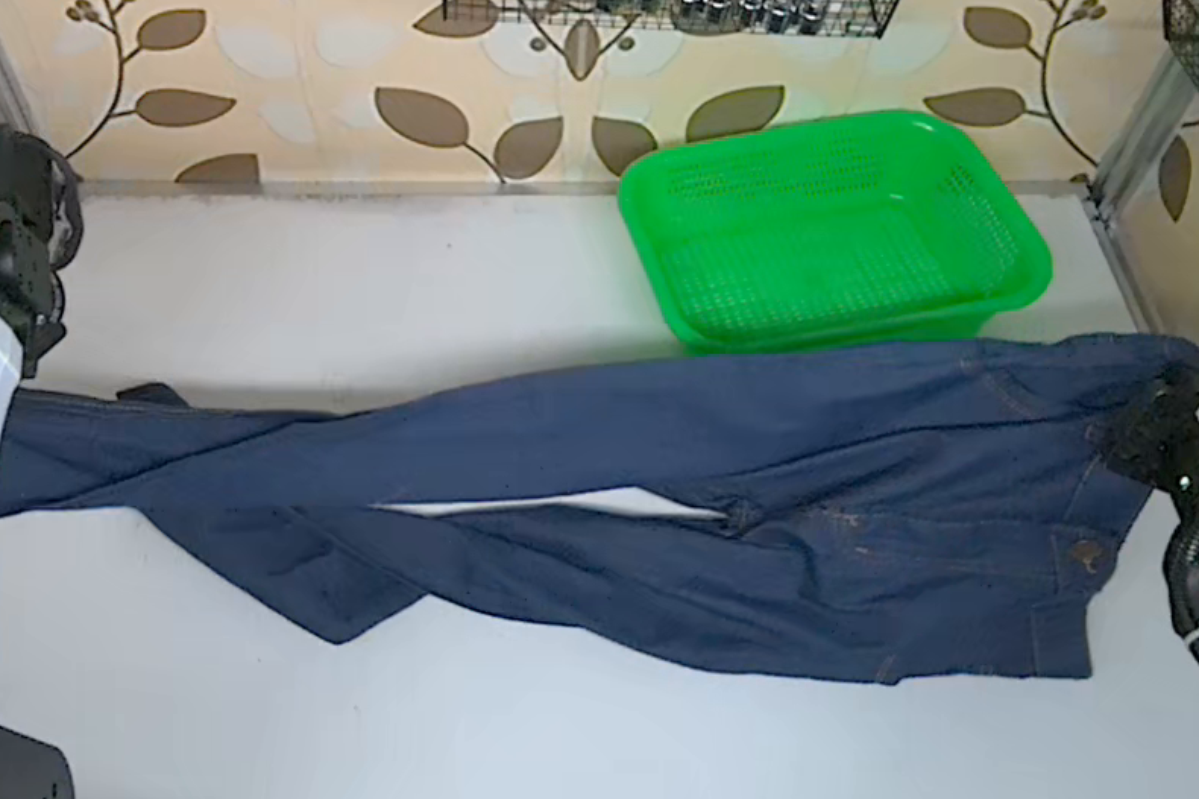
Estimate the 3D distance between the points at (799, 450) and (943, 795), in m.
0.29
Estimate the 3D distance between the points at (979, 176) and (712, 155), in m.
0.27
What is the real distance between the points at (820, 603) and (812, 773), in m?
0.13
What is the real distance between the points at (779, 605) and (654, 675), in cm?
11.4
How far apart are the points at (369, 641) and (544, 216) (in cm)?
51.1
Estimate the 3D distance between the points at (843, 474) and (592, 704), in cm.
26.9
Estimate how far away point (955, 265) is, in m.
1.15
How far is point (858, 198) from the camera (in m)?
1.21
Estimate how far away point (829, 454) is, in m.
0.87
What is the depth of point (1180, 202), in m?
1.17
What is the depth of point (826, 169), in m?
1.19
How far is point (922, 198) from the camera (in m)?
1.19
